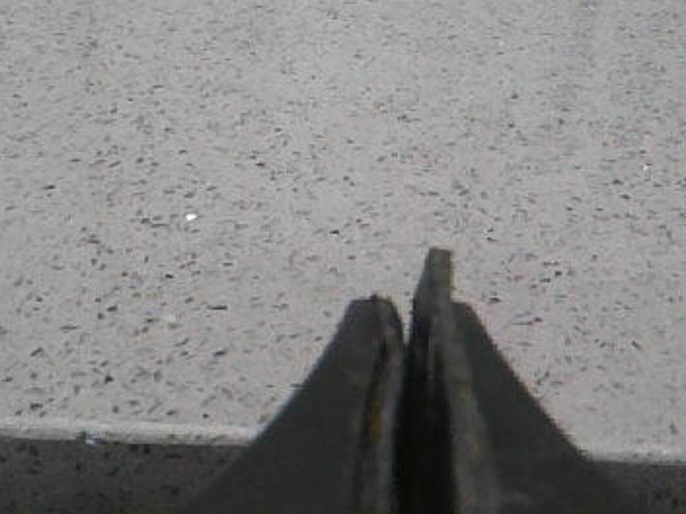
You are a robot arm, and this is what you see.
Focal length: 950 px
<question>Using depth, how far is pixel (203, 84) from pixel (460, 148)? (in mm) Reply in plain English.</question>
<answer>approx 87 millimeters</answer>
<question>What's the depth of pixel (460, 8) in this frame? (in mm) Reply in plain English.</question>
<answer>That's 363 millimeters.</answer>
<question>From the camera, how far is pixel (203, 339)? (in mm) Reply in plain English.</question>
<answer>It's 209 millimeters away.</answer>
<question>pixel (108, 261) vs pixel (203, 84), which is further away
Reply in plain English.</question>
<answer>My answer is pixel (203, 84).</answer>
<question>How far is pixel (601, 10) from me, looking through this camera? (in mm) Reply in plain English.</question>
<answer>That's 367 millimeters.</answer>
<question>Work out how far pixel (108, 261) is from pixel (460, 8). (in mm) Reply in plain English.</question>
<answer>About 193 millimeters.</answer>
